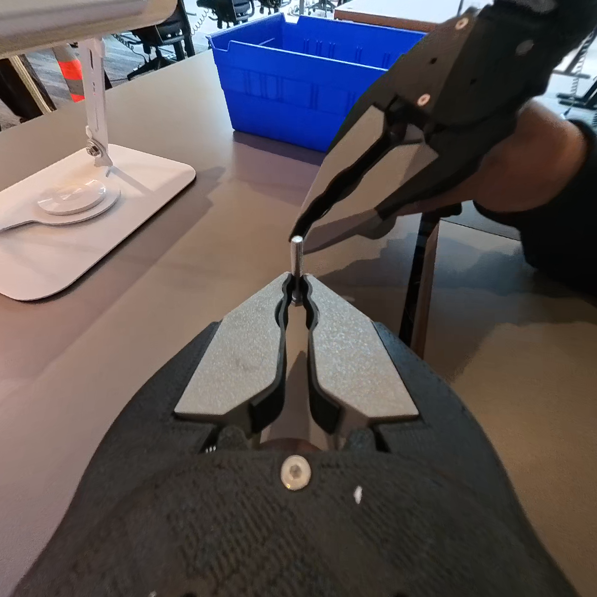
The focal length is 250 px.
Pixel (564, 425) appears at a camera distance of 0.168 m.
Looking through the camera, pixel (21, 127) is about 0.363 m away.
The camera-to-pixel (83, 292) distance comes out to 0.210 m.
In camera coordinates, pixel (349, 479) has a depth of 0.049 m.
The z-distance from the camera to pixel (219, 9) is 2.754 m.
